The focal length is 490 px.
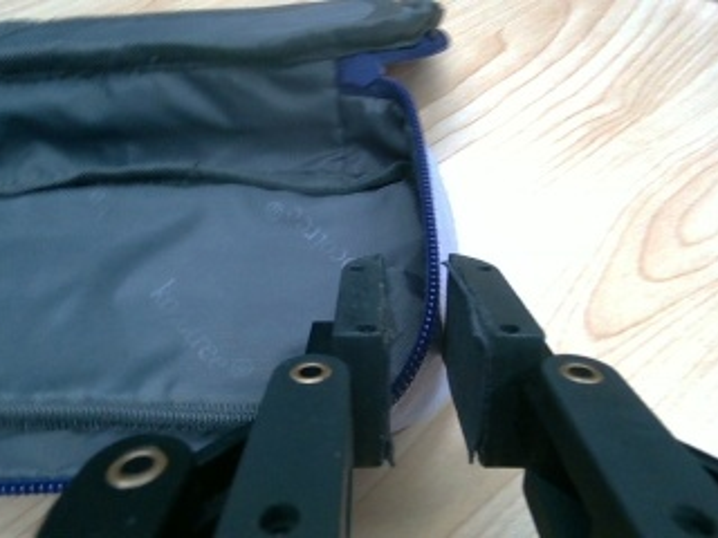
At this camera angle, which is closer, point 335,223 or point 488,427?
point 488,427

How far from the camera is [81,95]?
17.9cm

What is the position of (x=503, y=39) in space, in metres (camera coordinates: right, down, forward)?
(0.071, -0.112, 0.235)

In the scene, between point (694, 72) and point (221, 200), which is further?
point (694, 72)

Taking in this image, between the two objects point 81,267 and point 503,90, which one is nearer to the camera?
point 81,267

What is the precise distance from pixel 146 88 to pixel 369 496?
0.515 feet

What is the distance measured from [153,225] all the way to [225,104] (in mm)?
51

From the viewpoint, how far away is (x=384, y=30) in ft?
0.592

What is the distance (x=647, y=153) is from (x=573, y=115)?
0.109 ft

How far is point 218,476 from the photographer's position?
0.210ft

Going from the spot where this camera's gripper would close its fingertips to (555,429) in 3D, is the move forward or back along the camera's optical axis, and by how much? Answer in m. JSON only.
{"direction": "back", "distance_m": 0.051}

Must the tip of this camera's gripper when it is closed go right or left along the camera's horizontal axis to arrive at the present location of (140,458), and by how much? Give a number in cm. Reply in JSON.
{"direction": "left", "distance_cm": 3.8}

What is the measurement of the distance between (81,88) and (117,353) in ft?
0.339

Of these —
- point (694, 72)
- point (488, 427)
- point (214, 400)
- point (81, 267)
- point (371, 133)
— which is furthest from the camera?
point (694, 72)

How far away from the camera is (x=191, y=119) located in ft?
0.594

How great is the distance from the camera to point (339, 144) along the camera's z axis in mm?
187

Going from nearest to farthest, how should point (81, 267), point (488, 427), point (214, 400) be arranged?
point (488, 427) → point (214, 400) → point (81, 267)

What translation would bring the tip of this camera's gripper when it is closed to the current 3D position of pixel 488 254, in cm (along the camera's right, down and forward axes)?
(3.2, -1.2, 4.9)

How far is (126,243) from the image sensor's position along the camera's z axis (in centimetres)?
17.0

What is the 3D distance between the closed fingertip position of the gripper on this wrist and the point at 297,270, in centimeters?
5.9

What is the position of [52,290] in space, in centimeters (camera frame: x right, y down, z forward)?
(-10.1, 0.7, 16.1)

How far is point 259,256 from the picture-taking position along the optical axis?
0.166m

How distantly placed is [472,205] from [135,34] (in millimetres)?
138

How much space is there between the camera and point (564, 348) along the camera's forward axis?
0.465 ft

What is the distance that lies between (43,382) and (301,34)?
0.139 meters

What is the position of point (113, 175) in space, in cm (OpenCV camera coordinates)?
(-9.2, -3.5, 18.4)

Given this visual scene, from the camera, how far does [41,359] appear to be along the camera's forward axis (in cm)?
14.0
